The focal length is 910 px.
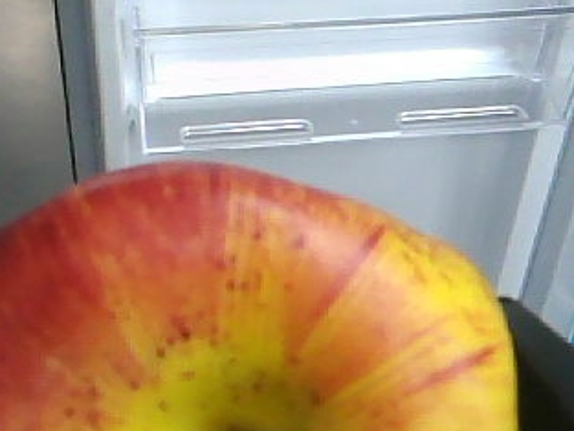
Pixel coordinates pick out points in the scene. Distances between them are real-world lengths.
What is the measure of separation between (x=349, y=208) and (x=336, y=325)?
0.047 feet

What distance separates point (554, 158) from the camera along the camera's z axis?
2.265 ft

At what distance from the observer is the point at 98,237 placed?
0.091 m

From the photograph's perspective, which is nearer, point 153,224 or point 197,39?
point 153,224

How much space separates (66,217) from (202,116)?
47.3cm

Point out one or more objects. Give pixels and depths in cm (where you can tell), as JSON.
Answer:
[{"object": "clear bin", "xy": [360, 79]}, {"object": "red apple", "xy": [211, 398], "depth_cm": 9.0}]

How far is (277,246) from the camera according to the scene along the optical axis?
9.2 centimetres

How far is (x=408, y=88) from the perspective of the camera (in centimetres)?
59.4

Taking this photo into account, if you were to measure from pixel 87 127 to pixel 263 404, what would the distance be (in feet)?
1.766

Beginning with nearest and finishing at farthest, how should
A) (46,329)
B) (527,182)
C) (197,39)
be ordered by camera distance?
(46,329)
(197,39)
(527,182)

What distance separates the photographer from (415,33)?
0.586m

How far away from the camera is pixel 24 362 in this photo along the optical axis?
8.8cm

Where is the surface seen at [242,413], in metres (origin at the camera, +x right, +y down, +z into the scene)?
(-0.004, 0.019, 0.090)

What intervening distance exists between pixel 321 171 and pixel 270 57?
0.140 meters

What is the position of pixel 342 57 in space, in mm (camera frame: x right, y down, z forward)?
(36, -104, 592)

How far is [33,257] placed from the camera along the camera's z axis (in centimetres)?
9.2

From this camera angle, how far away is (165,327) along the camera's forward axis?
89mm

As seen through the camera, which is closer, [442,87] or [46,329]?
[46,329]
